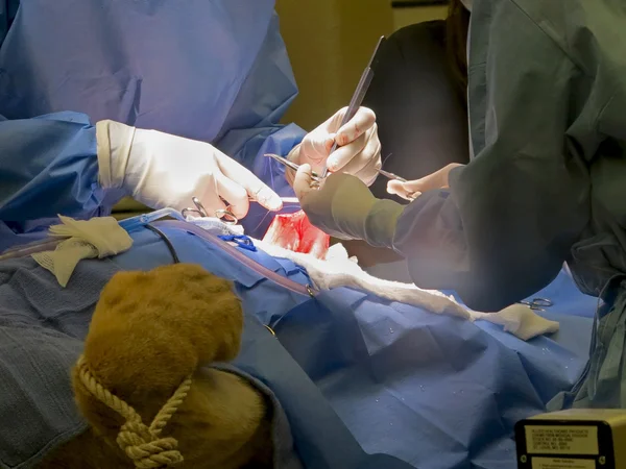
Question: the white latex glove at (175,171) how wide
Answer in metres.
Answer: 0.084 m

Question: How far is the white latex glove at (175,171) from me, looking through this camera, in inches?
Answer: 47.8 in

